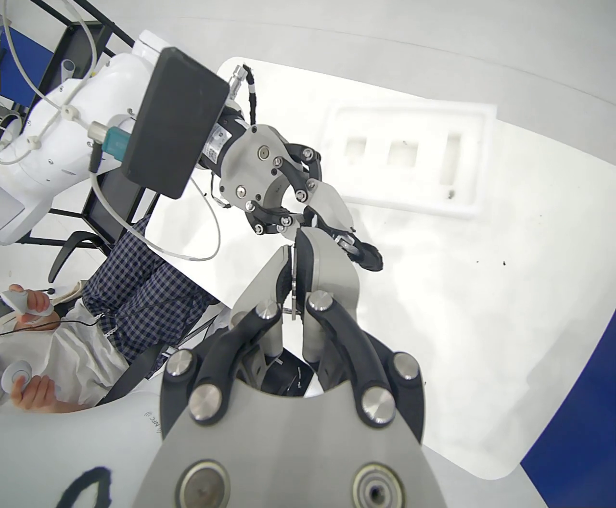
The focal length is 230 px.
**Is it the case that the surface at (295, 231) lies farther from the camera than the surface at (210, 301)? Write 1 for yes and 0 for no.**
0

**I'd like the distance from the camera to the surface at (96, 205). Give it in inches.**
39.7 in.

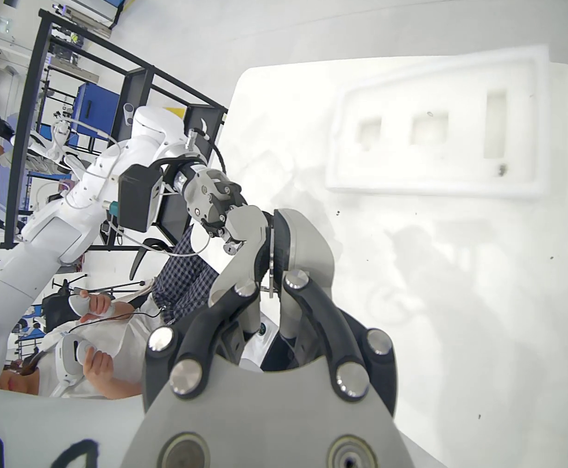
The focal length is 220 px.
**Is it the case that the surface at (323, 142) lies farther from the camera than the surface at (282, 16)? Write 1 for yes and 0 for no.**
0

**I'd like the distance from the camera to the surface at (356, 51). Give it in inches.**
40.3 in.

